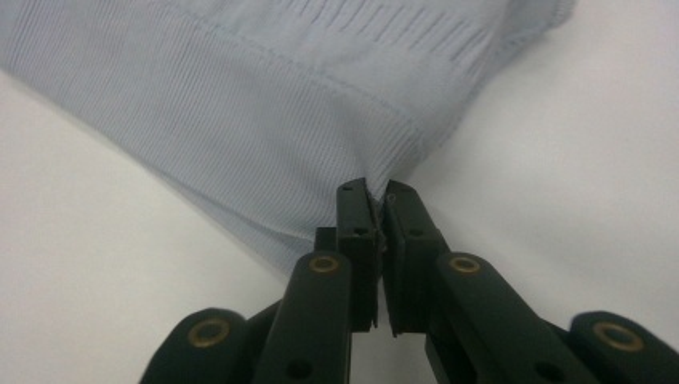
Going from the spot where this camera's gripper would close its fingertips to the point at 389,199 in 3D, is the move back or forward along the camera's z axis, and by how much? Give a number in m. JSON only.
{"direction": "back", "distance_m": 0.021}

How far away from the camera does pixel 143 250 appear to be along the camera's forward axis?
0.404ft

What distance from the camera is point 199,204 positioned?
0.369 feet

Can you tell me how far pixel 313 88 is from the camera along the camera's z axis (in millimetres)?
111

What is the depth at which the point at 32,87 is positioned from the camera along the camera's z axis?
0.455 feet

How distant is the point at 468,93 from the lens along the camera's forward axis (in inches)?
4.39

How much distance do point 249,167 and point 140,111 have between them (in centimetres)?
5.0

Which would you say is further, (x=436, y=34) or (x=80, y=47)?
(x=80, y=47)

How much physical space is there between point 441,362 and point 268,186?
0.221 ft

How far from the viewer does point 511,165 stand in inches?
5.16

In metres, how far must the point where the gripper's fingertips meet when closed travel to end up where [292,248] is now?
0.03

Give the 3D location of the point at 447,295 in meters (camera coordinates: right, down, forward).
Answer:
(0.020, 0.019, 0.063)

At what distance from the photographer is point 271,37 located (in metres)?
0.12

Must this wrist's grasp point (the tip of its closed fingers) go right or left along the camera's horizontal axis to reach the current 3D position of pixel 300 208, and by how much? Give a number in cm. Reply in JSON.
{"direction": "left", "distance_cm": 2.0}

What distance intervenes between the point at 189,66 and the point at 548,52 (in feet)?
0.48

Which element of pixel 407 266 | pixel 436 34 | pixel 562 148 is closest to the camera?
pixel 407 266

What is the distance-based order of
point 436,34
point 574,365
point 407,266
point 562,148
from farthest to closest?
1. point 562,148
2. point 436,34
3. point 407,266
4. point 574,365

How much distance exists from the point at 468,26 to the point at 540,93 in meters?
0.05

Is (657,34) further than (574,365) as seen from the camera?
Yes

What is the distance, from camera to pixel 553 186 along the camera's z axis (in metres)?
0.13

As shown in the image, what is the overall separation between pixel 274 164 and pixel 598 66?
0.463 ft

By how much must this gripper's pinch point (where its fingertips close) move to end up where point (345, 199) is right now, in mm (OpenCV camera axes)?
(-7, -5, -22)

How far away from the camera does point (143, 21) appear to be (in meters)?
0.13

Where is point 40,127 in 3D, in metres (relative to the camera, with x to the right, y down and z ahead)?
(-0.121, -0.026, 0.140)

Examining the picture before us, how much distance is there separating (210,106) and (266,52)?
0.089 ft

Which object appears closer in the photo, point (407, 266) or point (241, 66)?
point (407, 266)

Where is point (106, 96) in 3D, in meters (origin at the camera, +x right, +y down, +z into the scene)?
(-0.088, -0.036, 0.130)
